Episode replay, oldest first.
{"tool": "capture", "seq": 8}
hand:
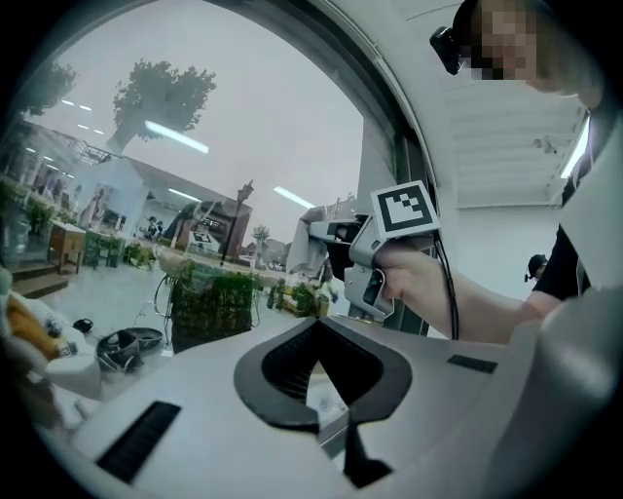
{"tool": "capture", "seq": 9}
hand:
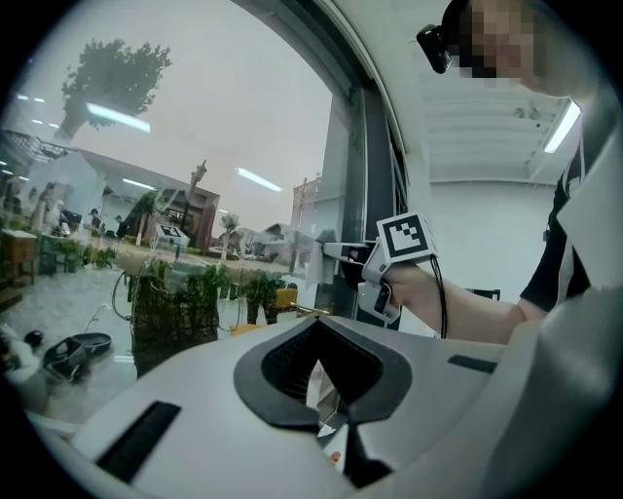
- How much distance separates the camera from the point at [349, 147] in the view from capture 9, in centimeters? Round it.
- 72 cm
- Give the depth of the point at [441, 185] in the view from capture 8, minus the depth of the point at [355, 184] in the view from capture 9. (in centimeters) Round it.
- 80 cm
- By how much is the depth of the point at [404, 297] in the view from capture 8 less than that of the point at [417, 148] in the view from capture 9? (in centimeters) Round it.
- 113 cm
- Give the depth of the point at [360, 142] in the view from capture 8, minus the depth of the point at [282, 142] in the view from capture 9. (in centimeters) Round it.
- 29 cm
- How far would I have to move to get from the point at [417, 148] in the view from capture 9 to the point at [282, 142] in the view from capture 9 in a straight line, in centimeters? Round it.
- 168 cm
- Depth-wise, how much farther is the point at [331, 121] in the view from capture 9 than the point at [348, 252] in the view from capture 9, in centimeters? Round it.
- 44 cm
